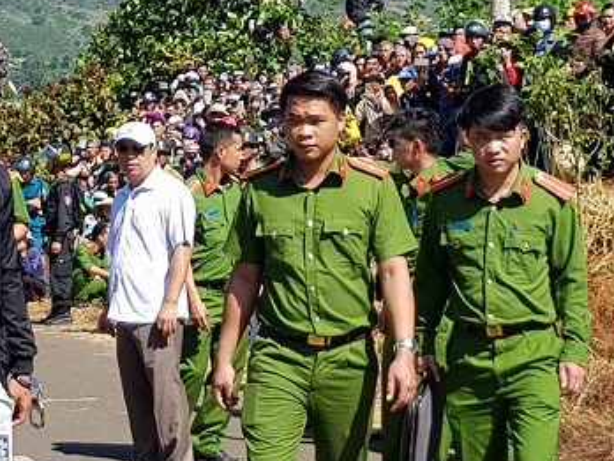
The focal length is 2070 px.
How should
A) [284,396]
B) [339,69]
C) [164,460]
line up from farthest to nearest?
[339,69] → [164,460] → [284,396]

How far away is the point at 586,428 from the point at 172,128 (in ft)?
46.4

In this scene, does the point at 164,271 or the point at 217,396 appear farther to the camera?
the point at 164,271

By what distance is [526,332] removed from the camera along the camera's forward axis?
7.97 metres

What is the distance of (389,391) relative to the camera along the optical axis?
7.99 metres

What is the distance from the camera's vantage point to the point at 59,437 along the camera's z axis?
13.8 m

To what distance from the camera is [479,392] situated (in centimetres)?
797

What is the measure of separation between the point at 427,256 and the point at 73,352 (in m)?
12.0

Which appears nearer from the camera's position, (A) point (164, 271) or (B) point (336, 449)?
(B) point (336, 449)

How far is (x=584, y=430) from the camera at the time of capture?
12537 mm

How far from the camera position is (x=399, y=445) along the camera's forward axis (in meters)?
10.7

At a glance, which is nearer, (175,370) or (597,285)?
(175,370)

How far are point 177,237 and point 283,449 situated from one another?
3.79m

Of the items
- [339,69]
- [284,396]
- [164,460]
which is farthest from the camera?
[339,69]

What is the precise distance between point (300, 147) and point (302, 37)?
915 inches

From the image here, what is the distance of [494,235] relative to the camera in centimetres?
803

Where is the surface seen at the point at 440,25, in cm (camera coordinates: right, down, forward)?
(154, -237, 2395)

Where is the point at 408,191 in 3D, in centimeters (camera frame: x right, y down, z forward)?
(53, -20, 1089)

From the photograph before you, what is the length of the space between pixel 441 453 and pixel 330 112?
3185 mm

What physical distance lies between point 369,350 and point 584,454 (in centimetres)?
442

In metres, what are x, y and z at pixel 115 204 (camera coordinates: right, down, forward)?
(-1.10, -0.15, 11.83)

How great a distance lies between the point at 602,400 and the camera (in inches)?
504

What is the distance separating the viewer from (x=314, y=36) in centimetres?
3075
